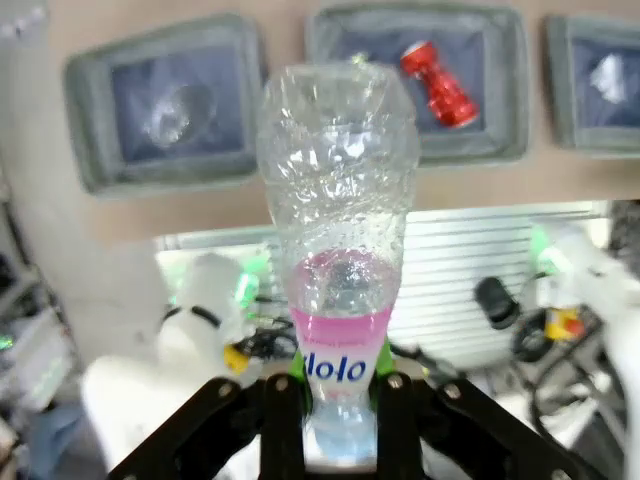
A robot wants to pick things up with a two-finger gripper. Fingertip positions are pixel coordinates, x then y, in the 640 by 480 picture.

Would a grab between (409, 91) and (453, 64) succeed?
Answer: Yes

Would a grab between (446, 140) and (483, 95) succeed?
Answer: No

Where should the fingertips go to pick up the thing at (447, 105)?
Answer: [[417, 96], [453, 72]]

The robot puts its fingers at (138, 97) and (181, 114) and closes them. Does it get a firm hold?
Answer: No

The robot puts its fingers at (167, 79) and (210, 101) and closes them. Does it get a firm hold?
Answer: No

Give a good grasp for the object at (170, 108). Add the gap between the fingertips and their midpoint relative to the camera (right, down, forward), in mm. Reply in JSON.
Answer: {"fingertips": [[169, 88], [172, 147]], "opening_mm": 78, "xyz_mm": [-194, -161, 412]}

